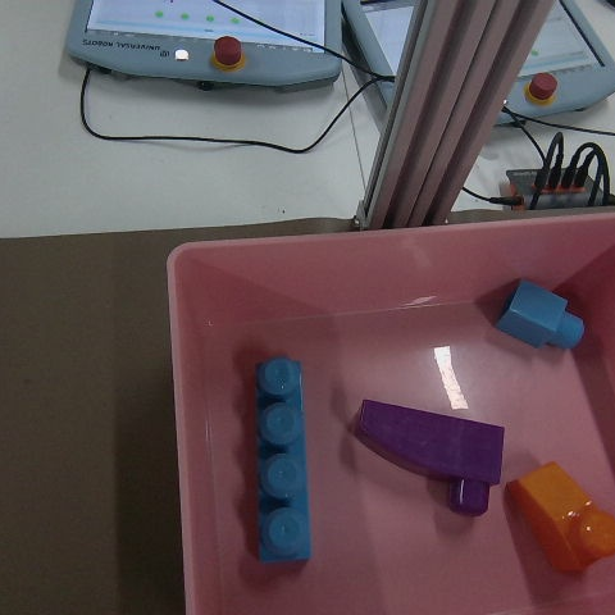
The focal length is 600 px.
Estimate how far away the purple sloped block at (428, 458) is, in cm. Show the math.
Actual span ≈ 9.0 cm
Edges: (366, 446), (499, 473)
Span in the image = √((499 - 366)² + (473 - 446)²) = 136 px
Depth = focal length × actual span / span in the image = 600 × 9.0 / 136 = 39.7 cm
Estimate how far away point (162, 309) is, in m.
0.44
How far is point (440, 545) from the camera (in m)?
0.39
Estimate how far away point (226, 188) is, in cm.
62.2
